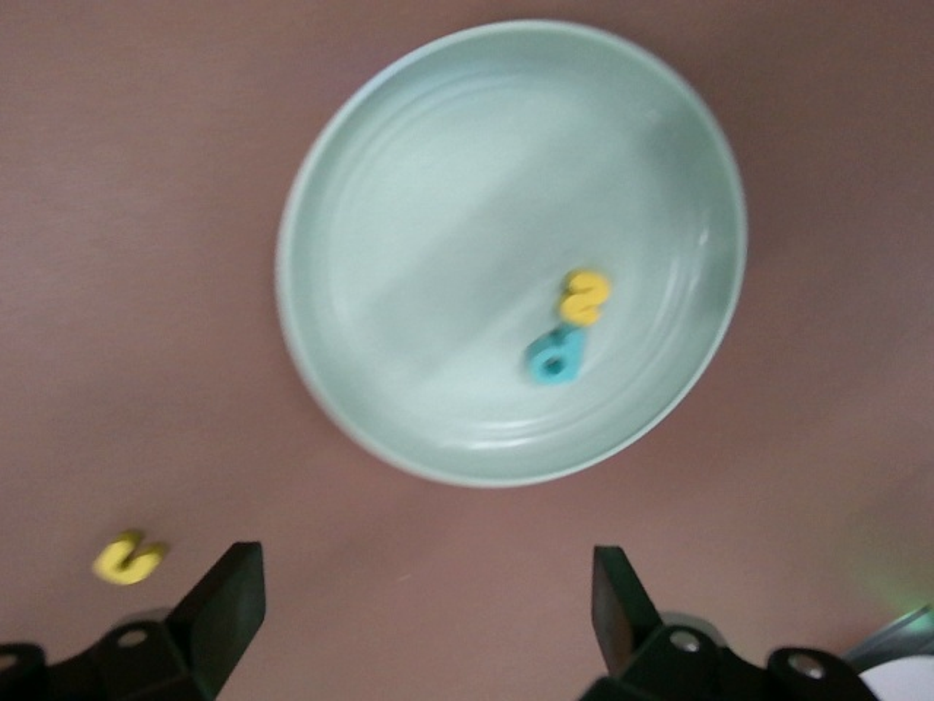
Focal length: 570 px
Is the pale green plate at pixel <517, 154> small enough across to fit a 20 inches opening? yes
